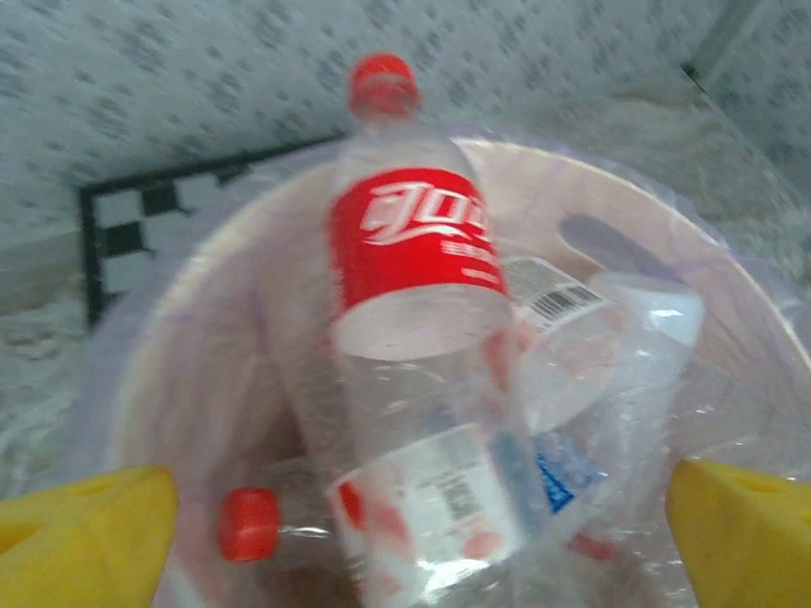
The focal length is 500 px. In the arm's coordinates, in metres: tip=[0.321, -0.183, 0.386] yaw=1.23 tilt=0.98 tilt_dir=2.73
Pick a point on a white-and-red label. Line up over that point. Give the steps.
White-and-red label: at (409, 228)
Where the gripper would land: (377, 570)
Gap right in the picture ≈ 0.000 m
Gap up in the picture ≈ 0.084 m
Picture right, in the arm's axes = (cos(yaw), sin(yaw)) = (cos(1.23), sin(1.23)) = (0.334, 0.942)
Picture up, in the arm's axes = (-sin(yaw), cos(yaw)) = (-0.942, 0.334)
Move = gap right × picture right + gap up × picture up = 0.000 × (0.334, 0.942) + 0.084 × (-0.942, 0.334) = (-0.079, 0.028) m
Goal = tip + move = (0.321, -0.183) + (-0.079, 0.028) = (0.242, -0.155) m
Distance to move = √((-0.079)² + 0.028²) = 0.084 m
Lined up to begin with (within 0.02 m)? 0.084 ≥ 0.02, so no
